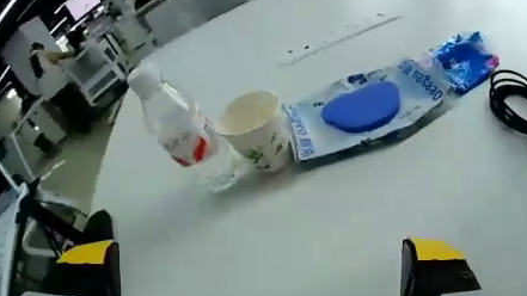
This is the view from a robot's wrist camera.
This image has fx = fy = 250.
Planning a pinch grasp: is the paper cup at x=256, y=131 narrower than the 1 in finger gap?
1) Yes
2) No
2
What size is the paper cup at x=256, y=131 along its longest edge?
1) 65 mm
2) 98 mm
2
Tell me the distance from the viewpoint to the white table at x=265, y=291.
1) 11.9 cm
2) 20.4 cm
2
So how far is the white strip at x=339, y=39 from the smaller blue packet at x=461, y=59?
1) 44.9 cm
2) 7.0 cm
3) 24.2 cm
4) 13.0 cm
3
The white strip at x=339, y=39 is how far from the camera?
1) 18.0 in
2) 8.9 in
1
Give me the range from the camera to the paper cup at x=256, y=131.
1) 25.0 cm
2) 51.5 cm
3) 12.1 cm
1
